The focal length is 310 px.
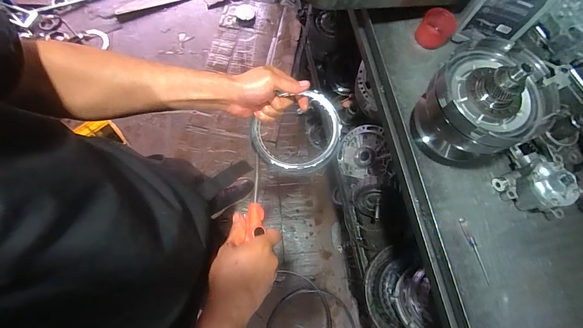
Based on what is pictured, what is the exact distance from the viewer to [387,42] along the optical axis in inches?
26.54

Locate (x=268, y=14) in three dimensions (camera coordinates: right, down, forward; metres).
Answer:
(-0.130, -0.853, 1.780)

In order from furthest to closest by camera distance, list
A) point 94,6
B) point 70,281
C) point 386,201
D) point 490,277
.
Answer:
point 94,6 → point 386,201 → point 490,277 → point 70,281

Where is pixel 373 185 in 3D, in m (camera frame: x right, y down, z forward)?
(0.232, 0.061, 0.878)

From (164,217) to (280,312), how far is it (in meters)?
1.12

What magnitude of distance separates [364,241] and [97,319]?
0.82m

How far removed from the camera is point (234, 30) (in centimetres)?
175.0

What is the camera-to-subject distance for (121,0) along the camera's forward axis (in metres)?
1.79

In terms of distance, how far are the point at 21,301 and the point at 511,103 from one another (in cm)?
61.9

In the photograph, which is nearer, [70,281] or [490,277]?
[70,281]

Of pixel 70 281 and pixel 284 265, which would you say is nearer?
pixel 70 281

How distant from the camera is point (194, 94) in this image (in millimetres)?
438

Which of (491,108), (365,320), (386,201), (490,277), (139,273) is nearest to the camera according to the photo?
(139,273)

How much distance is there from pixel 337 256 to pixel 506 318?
888 millimetres

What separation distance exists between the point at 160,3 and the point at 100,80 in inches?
66.71

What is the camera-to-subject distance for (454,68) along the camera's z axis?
1.655ft

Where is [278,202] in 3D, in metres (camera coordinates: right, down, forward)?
(-0.062, 0.179, 1.437)

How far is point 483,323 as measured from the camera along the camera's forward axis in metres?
0.52

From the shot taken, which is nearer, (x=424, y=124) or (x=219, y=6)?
(x=424, y=124)

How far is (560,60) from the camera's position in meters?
0.68

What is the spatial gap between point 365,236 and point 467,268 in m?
0.42

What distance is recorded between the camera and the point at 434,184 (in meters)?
0.58

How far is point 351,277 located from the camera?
133.6cm
